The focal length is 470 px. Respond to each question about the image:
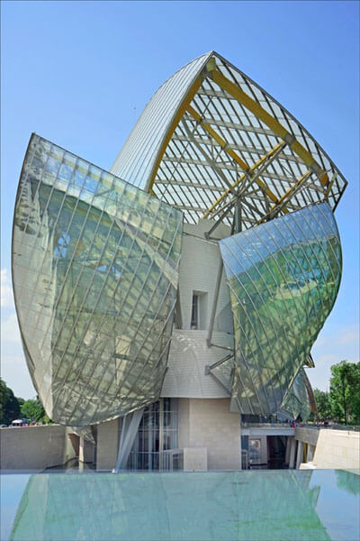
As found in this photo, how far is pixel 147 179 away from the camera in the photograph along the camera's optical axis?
25.7 m

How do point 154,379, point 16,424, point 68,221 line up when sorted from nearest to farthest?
point 68,221 → point 154,379 → point 16,424

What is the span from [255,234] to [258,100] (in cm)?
810

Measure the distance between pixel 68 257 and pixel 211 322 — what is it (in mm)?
11197

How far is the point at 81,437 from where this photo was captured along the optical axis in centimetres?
4153

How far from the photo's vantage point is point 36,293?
21.2 metres

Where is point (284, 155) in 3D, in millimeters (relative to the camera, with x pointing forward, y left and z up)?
(31750, -7081, 7750)

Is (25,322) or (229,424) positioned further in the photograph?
(229,424)

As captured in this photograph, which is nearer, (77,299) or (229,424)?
(77,299)

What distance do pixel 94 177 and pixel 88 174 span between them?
0.91 ft

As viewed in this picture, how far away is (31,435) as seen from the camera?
120 feet

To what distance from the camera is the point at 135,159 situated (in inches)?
1182

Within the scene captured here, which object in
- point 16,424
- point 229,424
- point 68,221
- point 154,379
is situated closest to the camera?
point 68,221

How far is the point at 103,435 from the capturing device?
32.0 m

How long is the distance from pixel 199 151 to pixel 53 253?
20174 mm

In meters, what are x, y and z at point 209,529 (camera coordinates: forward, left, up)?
(7.73, -0.48, -4.25)

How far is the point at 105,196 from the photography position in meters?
22.1

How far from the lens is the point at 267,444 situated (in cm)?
4919

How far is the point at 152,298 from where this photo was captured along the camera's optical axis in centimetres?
2342

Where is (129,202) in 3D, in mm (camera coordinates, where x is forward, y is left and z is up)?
(22719, 2457, 3284)

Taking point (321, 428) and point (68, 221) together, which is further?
point (321, 428)

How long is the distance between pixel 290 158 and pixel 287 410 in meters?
22.1

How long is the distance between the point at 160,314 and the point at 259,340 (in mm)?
6333
